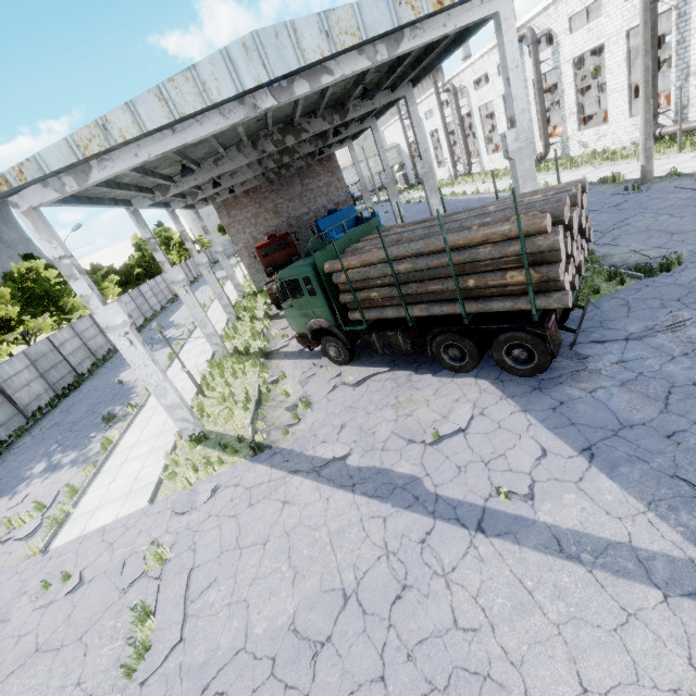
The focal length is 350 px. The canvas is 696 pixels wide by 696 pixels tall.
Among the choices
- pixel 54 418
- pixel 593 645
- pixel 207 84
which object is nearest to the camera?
pixel 593 645

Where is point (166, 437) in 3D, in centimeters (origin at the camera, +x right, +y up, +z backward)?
(-646, -320, -1241)

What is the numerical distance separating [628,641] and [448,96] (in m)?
53.2

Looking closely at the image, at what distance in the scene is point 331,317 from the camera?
1089 cm

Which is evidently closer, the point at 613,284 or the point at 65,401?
the point at 613,284

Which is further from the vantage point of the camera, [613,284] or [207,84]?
[613,284]

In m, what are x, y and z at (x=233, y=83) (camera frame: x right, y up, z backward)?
(-2.66, 6.15, -8.08)

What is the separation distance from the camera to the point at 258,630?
5414 mm

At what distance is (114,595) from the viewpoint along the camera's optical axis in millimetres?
7082

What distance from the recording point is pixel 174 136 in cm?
855

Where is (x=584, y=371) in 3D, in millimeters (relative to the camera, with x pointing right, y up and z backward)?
(5151, -509, -7578)

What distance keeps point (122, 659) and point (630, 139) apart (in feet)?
116

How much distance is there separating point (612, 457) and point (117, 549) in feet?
34.6

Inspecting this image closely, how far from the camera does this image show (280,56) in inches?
317

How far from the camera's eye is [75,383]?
79.3ft

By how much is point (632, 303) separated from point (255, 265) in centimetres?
2647

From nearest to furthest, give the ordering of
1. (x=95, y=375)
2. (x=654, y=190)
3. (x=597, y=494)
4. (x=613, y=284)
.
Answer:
(x=597, y=494)
(x=613, y=284)
(x=654, y=190)
(x=95, y=375)

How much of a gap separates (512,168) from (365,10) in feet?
18.8

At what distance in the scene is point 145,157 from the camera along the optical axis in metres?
8.59

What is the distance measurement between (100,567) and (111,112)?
10323 millimetres

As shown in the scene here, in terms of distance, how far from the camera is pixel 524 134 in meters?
10.1

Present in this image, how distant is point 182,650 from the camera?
558 centimetres

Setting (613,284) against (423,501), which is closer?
(423,501)
